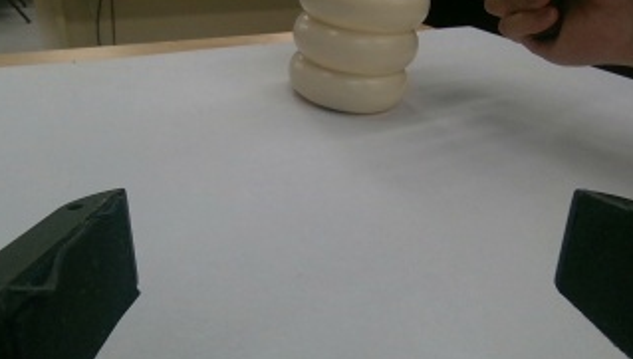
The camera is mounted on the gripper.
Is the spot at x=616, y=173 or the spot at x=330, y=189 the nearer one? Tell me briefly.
The spot at x=330, y=189, I think.

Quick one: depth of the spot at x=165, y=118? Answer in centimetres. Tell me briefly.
Maybe 31.2 centimeters.

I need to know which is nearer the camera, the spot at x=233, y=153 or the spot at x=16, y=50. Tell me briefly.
Pretty sure it's the spot at x=233, y=153.

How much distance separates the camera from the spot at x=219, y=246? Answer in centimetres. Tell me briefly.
Depth: 20.5 centimeters.

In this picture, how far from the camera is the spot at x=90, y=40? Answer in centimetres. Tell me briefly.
141.0 centimeters from the camera.

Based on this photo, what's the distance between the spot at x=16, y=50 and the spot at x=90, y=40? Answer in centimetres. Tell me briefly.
120.5 centimeters

